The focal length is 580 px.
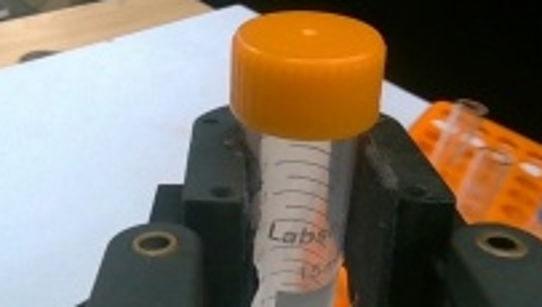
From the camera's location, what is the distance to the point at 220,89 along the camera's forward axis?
0.491 metres

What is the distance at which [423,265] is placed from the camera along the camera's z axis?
0.080 metres

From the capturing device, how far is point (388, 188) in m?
0.081

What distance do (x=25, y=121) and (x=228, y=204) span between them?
1.145 feet

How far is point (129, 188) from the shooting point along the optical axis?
359 mm

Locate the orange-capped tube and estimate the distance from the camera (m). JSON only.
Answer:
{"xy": [303, 228], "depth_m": 0.092}

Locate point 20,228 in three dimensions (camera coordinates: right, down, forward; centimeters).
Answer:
(-13.7, 4.1, 30.8)

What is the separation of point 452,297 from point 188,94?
411 millimetres

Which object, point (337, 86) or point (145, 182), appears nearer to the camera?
point (337, 86)

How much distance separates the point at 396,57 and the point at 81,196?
0.974 metres

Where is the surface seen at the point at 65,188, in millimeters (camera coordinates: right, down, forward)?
(-125, 21, 344)

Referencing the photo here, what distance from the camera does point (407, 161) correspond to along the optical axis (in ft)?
0.290

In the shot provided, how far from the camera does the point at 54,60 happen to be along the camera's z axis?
0.458m

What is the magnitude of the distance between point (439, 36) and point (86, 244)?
97.2 centimetres

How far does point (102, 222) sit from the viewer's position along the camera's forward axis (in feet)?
1.080

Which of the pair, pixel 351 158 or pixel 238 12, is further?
pixel 238 12

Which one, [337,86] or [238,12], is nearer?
[337,86]

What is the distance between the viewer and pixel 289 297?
96 millimetres
